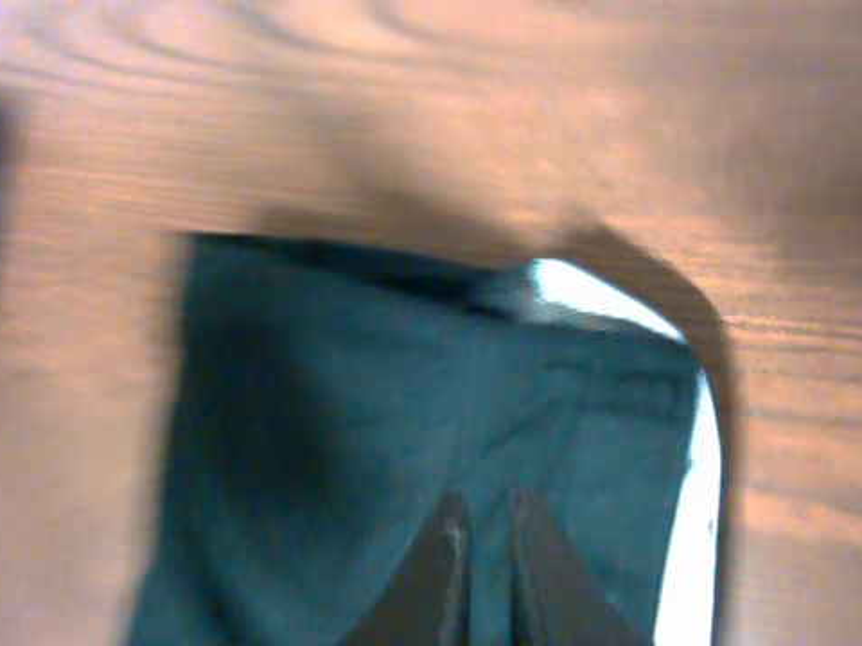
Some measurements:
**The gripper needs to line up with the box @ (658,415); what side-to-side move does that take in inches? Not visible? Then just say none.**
none

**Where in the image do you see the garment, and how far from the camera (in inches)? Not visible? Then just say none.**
(367,395), 11.5 inches

